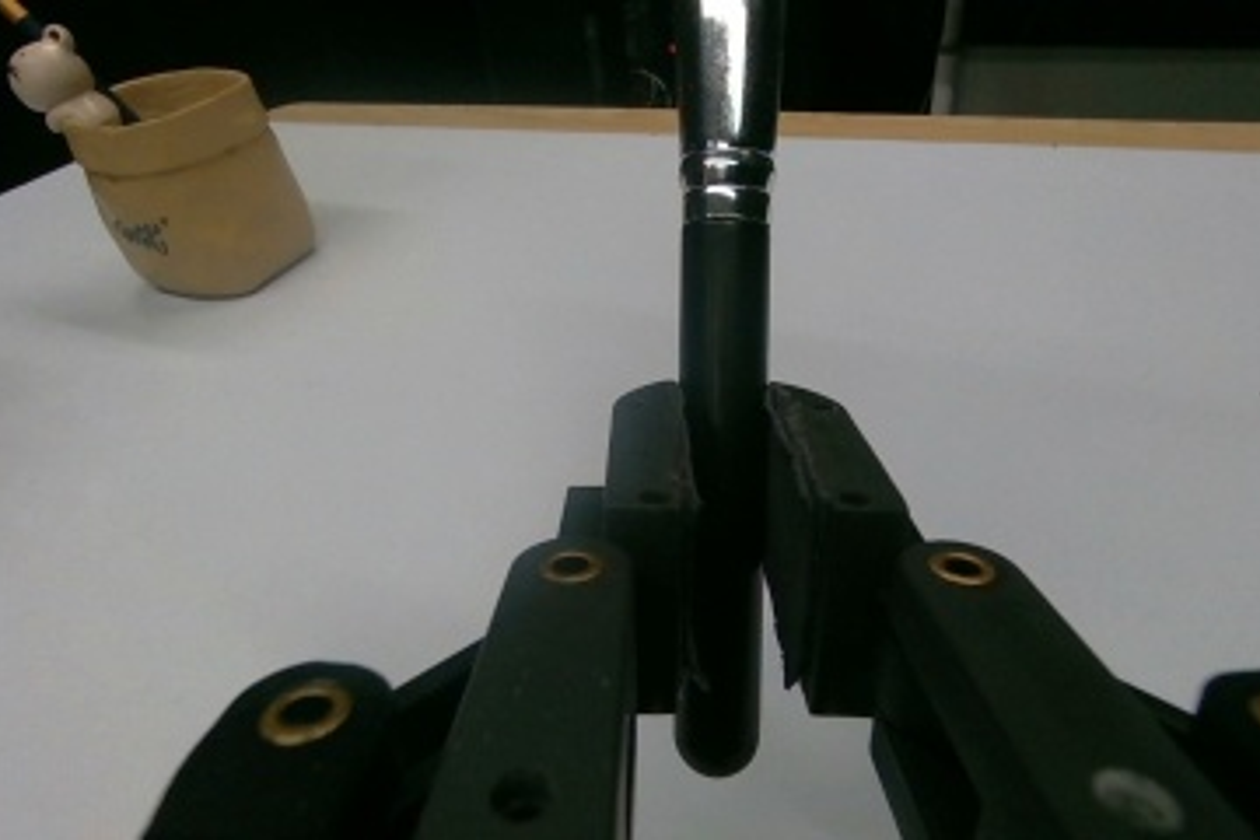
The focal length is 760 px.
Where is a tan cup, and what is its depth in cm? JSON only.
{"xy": [197, 194], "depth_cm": 29.9}
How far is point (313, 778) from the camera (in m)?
0.047
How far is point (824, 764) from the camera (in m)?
0.146
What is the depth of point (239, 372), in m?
0.280
